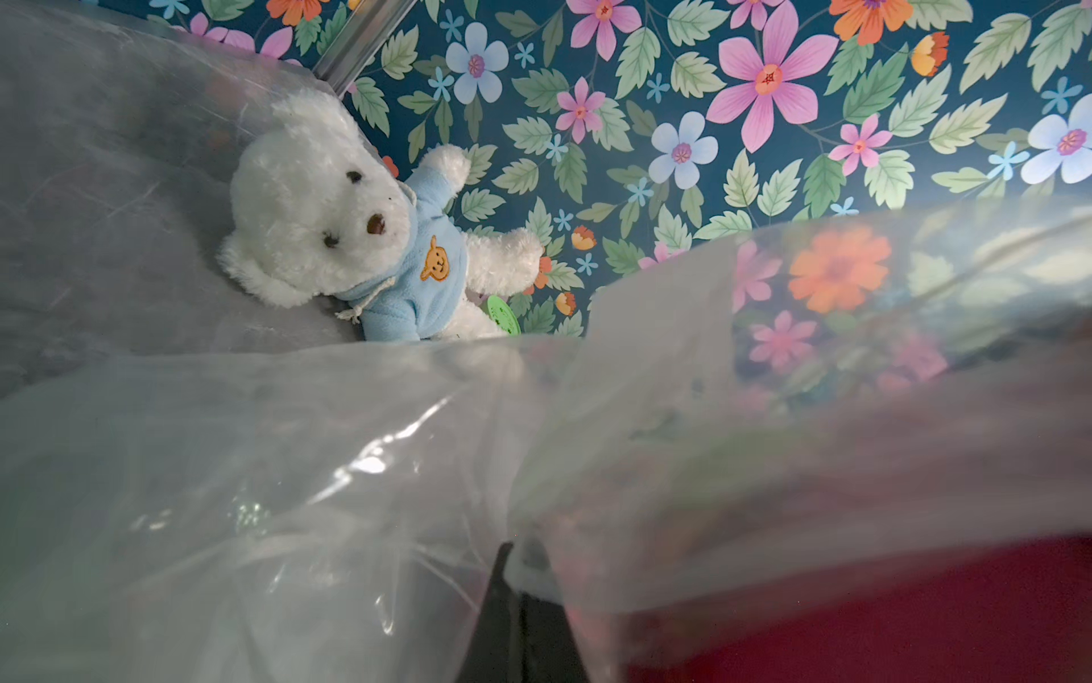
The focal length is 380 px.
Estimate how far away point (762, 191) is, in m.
0.52
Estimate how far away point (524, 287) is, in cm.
46.2
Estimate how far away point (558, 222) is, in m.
0.59
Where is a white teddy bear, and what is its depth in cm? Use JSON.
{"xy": [339, 231], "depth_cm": 27.1}
